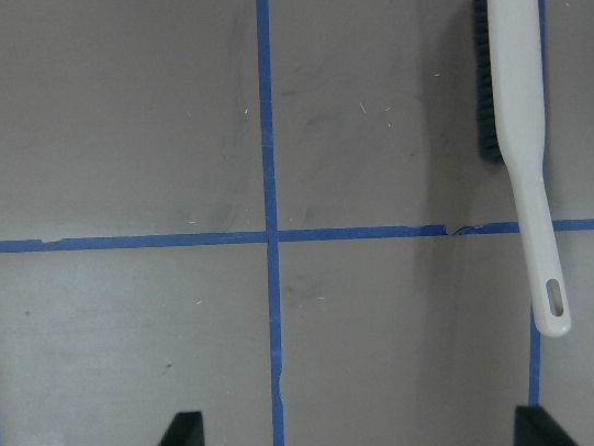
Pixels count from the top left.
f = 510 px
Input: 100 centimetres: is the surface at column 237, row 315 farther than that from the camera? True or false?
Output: false
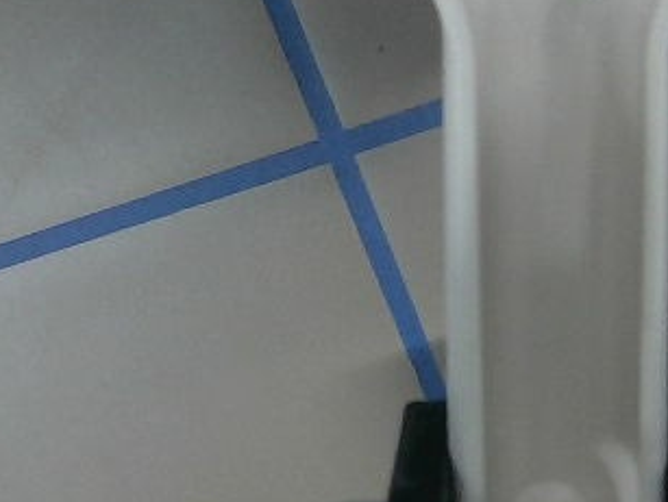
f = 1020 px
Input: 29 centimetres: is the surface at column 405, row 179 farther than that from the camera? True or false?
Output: true
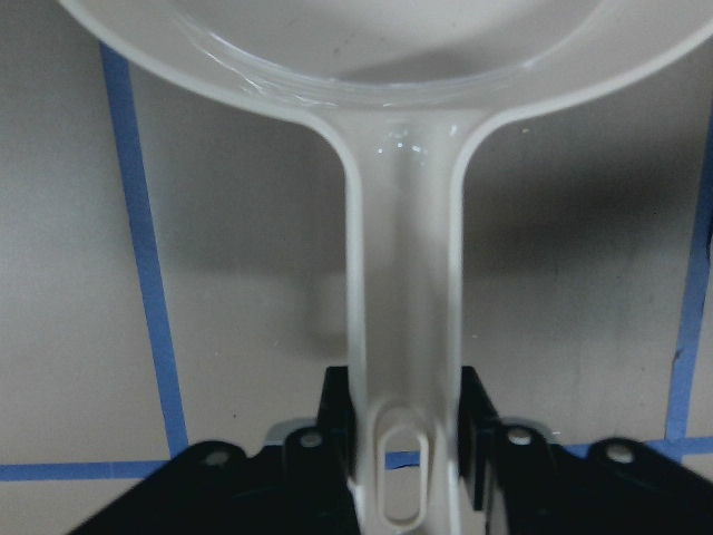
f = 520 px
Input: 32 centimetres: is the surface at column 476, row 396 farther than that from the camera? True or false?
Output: false
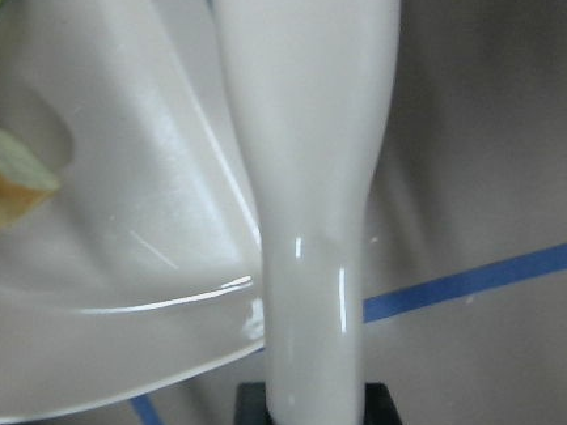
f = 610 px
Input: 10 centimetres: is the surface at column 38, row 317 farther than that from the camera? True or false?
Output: true
